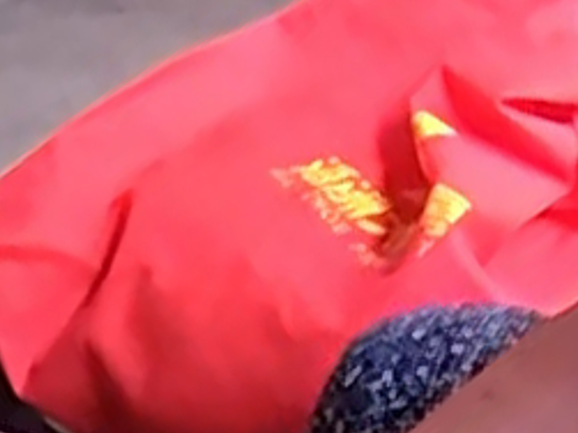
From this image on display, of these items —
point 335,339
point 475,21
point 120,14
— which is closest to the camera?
point 335,339

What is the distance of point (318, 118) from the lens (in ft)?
2.267

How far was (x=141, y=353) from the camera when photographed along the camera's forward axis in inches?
22.98

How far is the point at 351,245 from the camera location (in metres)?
0.595

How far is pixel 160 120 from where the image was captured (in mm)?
697

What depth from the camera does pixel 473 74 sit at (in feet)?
2.123

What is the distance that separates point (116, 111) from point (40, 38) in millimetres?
716

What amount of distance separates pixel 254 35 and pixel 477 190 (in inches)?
8.06

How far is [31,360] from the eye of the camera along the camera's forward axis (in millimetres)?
621

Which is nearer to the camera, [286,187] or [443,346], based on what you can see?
[443,346]

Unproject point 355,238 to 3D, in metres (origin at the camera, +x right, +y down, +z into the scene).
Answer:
(0.028, 0.009, 0.597)

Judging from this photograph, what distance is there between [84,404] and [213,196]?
0.113m

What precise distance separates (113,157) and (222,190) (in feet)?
0.213

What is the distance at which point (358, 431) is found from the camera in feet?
1.380

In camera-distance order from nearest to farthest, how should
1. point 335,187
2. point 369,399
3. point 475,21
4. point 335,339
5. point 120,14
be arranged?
point 369,399
point 335,339
point 335,187
point 475,21
point 120,14

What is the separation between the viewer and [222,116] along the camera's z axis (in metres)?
0.706

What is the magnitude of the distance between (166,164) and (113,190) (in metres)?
0.032

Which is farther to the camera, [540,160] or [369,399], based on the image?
[540,160]

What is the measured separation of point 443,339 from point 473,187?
0.160 meters

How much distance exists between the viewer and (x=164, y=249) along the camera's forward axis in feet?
1.969

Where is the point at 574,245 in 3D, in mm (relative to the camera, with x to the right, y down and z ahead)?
(127, 13, 638)

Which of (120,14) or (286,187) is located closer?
(286,187)

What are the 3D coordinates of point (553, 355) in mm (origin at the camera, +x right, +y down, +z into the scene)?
(65, 34, 353)
